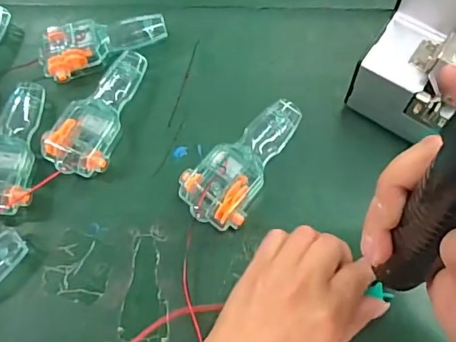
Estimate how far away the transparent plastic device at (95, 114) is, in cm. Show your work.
Endpoints: (147, 62), (56, 169)
Physical span ≈ 13.2 cm
Span in pixels = sqrt((147 - 56)^2 + (169 - 62)^2) = 140 px
Focal length ≈ 450 px
Distance = focal length * physical span / span in pixels = 450 * 13.2 / 140 = 42.4 cm
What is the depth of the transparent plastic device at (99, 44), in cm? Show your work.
Endpoints: (42, 66), (162, 15)
Physical span ≈ 13.2 cm
Span in pixels = sqrt((162 - 42)^2 + (66 - 15)^2) = 130 px
Distance = focal length * physical span / span in pixels = 450 * 13.2 / 130 = 45.7 cm
